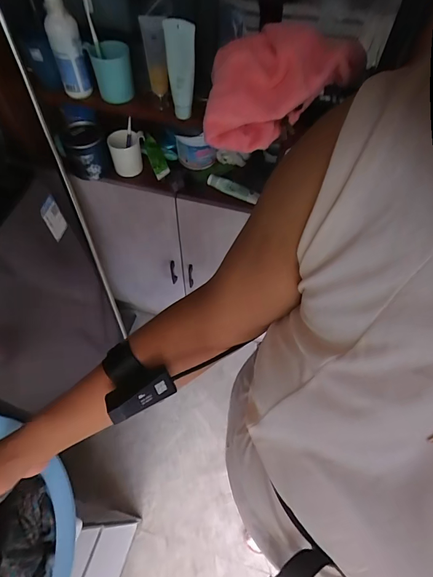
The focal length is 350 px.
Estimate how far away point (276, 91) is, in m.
0.63
